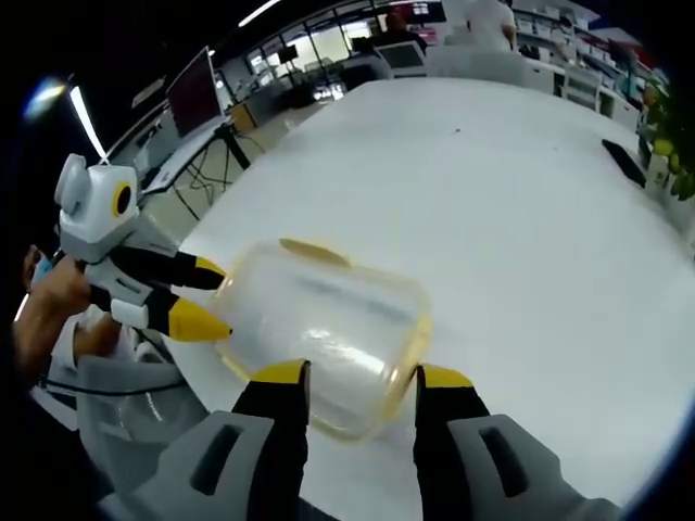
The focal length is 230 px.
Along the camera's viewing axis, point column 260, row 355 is 18.2 cm out.
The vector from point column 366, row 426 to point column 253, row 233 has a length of 31.5 cm.
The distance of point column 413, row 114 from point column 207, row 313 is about 55.7 cm.
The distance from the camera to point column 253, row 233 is 34.2 cm.
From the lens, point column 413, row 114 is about 45.3 cm away.
